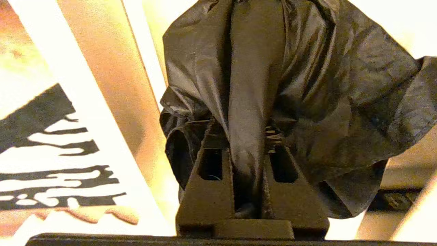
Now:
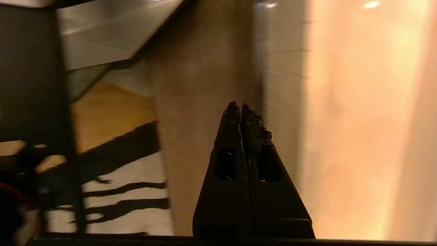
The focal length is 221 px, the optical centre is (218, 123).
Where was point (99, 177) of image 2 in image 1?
[66, 117]
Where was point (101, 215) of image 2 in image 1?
[81, 150]
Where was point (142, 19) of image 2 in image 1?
out of view
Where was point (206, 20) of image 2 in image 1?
out of view
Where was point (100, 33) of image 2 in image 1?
out of view
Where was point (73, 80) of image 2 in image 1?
out of view
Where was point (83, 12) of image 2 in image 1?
out of view
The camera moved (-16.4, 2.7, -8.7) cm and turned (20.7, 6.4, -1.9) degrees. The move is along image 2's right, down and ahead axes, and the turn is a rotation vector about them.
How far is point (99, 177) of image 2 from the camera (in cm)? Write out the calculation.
Match in image 1: (66, 117)
Lens distortion: small
Corrected for the turn = (66, 117) rotated by (-20.7, -6.4, 1.9) degrees = (15, 197)
Disparity in x = 15 - 99 = -84 px
Pixels from centre = 15 - 218 = -203 px
Depth = (focal length · move right - pixels from centre · move ahead) / disparity = (221 · (-16.4) - (-203) · (-8.7)) / (-84) = (-3624.4 - 1766.1) / (-84) = -5390.5 / (-84) = 64.2 cm
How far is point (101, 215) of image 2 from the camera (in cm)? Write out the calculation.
Match in image 1: (81, 150)
Lens distortion: small
Corrected for the turn = (81, 150) rotated by (-20.7, -6.4, 1.9) degrees = (21, 239)
Disparity in x = 21 - 101 = -80 px
Pixels from centre = 21 - 218 = -197 px
Depth = (focal length · move right - pixels from centre · move ahead) / disparity = (221 · (-16.4) - (-197) · (-8.7)) / (-80) = (-3624.4 - 1713.9) / (-80) = -5338.3 / (-80) = 66.7 cm
